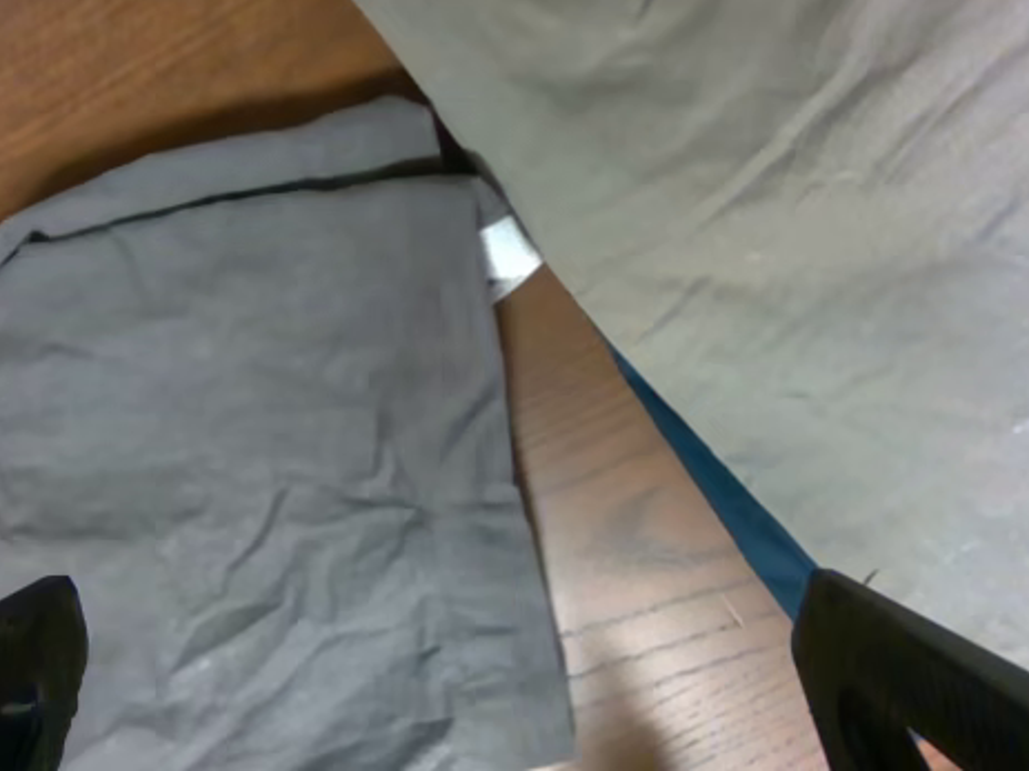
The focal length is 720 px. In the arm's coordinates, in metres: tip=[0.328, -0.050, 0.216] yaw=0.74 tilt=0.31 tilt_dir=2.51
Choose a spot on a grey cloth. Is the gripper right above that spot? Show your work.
Grey cloth: pixel (176, 414)
Going straight down, the gripper lands at: (468, 383)
Offset right in the picture ≈ -0.135 m
Offset up in the picture ≈ -0.016 m
Picture right, in the arm's axes = (cos(yaw), sin(yaw)) = (cos(0.74), sin(0.74)) = (0.738, 0.674)
Picture up, in the arm's axes = (-sin(yaw), cos(yaw)) = (-0.674, 0.738)
Move = offset right × picture right + offset up × picture up = -0.135 × (0.738, 0.674) + (-0.016) × (-0.674, 0.738) = (-0.089, -0.103) m
New position = tip + move = (0.328, -0.050) + (-0.089, -0.103) = (0.239, -0.153) m
Length of the move = √((-0.089)² + (-0.103)²) = 0.136 m
Lined up (within 0.02 m)? 0.136 ≥ 0.02, so no
